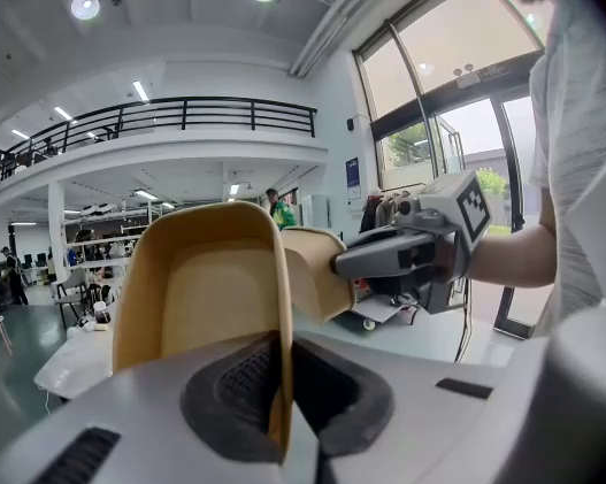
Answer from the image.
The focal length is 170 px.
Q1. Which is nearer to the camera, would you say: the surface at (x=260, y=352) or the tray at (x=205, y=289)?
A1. The surface at (x=260, y=352) is nearer the lens.

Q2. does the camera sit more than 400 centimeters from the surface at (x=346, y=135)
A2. no

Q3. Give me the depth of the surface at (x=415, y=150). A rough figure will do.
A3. Looks like 219 centimeters.

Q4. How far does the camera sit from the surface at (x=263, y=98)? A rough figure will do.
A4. I'd say 274 centimeters.

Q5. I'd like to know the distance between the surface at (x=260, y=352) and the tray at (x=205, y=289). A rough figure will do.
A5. Around 9 centimeters, point to point.

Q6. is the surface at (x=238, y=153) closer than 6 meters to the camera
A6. yes

